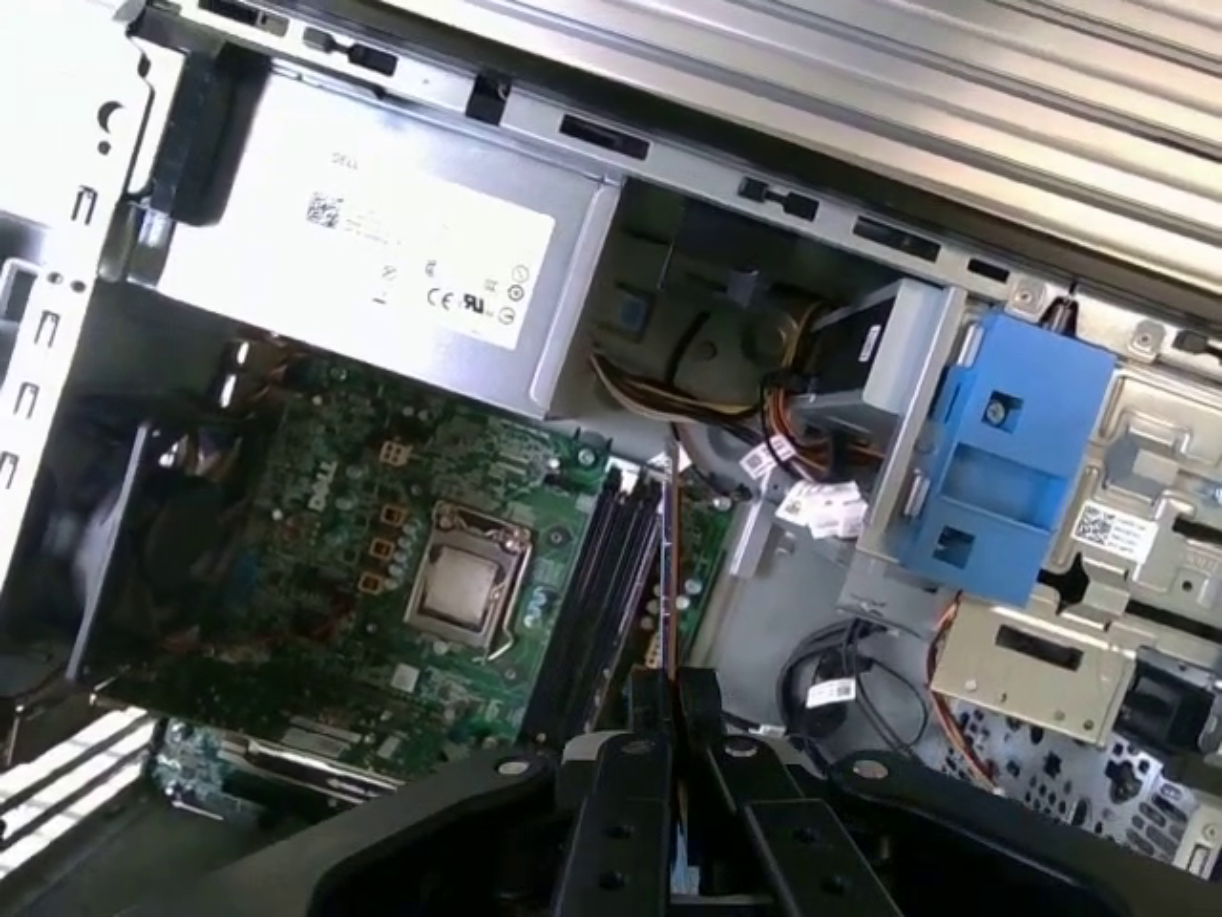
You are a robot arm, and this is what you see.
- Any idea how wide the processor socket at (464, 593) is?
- ~50 mm
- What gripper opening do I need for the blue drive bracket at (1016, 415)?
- ~43 mm
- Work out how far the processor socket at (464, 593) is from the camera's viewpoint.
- ~380 mm
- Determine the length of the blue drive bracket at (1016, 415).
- ~81 mm
